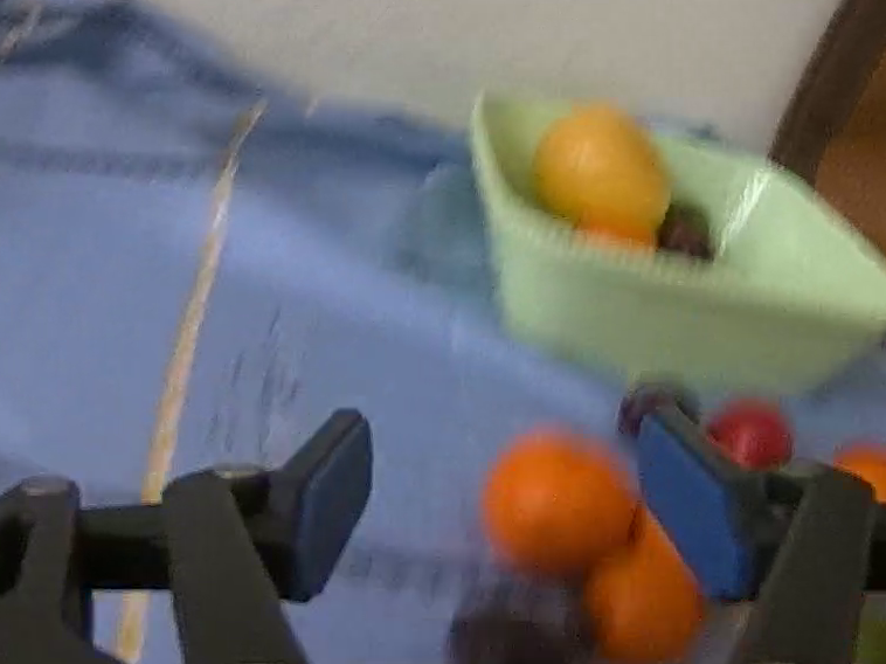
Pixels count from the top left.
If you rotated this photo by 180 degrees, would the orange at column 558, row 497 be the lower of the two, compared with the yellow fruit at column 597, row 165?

no

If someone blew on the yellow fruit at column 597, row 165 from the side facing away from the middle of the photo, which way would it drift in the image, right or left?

left

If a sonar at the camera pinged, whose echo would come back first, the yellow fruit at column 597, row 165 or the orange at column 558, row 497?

the orange

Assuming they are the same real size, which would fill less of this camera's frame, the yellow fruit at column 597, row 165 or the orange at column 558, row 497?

the yellow fruit

